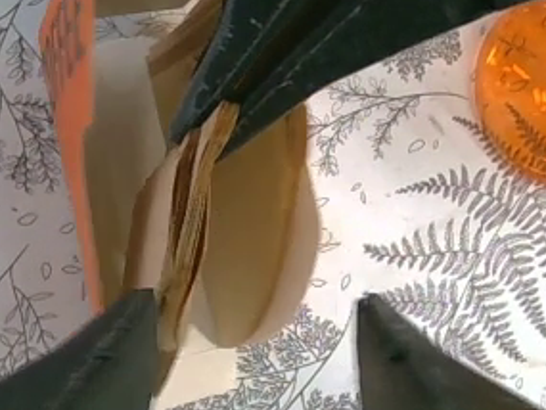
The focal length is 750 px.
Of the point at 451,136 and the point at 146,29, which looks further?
the point at 451,136

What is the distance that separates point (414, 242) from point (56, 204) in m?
0.151

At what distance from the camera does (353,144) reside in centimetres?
32.1

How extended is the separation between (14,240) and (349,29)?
0.632ft

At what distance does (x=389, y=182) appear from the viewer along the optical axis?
1.063 ft

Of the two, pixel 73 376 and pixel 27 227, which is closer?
pixel 73 376

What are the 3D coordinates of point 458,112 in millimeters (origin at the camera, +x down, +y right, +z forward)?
(-41, 83, 335)

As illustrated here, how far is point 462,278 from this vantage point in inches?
13.02

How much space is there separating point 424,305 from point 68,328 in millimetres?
150

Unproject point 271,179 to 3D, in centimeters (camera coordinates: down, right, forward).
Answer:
(-0.7, -0.1, 19.7)

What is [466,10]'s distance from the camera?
0.120 meters

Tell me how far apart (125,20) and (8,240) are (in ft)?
0.315

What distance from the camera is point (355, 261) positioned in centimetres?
31.8

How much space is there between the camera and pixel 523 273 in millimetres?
339

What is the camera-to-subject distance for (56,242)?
11.25 inches

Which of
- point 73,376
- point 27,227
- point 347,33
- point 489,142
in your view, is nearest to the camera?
point 73,376

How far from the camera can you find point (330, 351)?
0.312m

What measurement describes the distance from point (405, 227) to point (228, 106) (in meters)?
0.183

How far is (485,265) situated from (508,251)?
0.013 meters

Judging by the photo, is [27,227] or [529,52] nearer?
[27,227]

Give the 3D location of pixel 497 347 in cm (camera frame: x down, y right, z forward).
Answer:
(6.4, 10.0, 33.3)

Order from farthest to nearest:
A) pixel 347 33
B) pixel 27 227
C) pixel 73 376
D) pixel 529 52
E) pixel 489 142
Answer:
pixel 489 142 → pixel 529 52 → pixel 27 227 → pixel 347 33 → pixel 73 376

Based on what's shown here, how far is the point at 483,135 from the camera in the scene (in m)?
0.339
